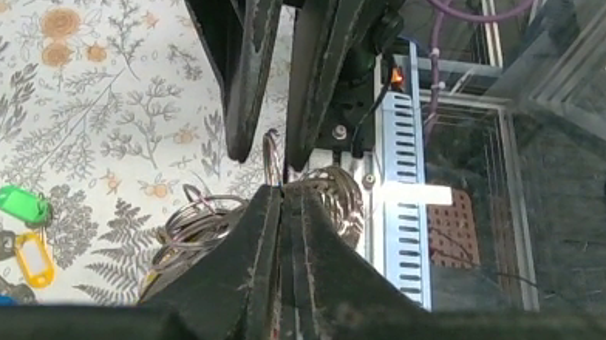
To reach the green-tagged key @ (13, 200), the hand has to go left.
The separation between the fingertips and the yellow-tagged key @ (33, 254) measures 0.414 meters.
